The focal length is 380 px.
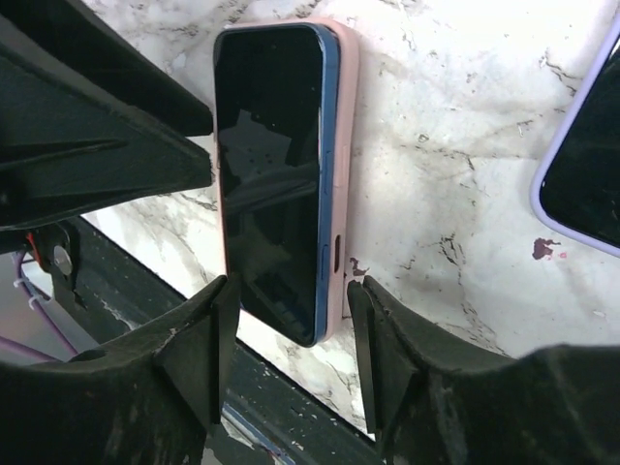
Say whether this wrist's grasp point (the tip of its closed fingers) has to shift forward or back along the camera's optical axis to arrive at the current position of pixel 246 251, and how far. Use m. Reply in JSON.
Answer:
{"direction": "forward", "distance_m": 0.047}

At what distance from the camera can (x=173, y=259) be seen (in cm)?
26.8

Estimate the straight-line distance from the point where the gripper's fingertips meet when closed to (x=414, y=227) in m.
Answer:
0.056

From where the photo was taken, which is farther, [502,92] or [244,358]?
[244,358]

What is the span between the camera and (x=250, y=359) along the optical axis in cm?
25.3

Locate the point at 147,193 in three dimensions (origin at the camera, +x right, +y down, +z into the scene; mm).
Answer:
(-67, -17, 153)

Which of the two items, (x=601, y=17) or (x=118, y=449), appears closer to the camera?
(x=118, y=449)

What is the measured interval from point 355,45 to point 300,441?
0.232 m

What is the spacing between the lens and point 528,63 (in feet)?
0.409

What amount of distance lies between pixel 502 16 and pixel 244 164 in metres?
0.116

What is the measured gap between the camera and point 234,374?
26.7 centimetres

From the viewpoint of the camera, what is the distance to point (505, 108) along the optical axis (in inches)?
5.19

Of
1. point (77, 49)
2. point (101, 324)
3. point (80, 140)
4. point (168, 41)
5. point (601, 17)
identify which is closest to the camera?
point (601, 17)

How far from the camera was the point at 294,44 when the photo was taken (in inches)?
5.71

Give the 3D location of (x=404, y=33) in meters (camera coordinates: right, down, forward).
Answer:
(0.035, -0.077, 0.143)

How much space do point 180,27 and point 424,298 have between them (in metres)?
0.190

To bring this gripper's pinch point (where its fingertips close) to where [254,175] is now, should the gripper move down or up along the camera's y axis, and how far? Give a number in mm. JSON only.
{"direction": "up", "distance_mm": 47}

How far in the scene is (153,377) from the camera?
0.231ft

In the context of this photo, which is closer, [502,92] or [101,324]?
[502,92]

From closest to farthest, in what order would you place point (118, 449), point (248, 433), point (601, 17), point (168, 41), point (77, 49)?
point (118, 449)
point (601, 17)
point (77, 49)
point (168, 41)
point (248, 433)

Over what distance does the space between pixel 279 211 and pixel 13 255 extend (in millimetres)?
436

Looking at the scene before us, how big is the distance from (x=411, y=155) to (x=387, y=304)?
7.3cm

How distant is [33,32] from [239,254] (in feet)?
0.421

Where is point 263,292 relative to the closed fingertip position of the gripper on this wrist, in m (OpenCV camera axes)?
(-0.020, 0.010, 0.048)

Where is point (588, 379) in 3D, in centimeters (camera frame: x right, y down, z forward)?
(2.4, 1.2, 3.2)

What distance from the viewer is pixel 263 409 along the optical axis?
0.259 metres

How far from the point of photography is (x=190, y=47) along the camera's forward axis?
0.205 metres
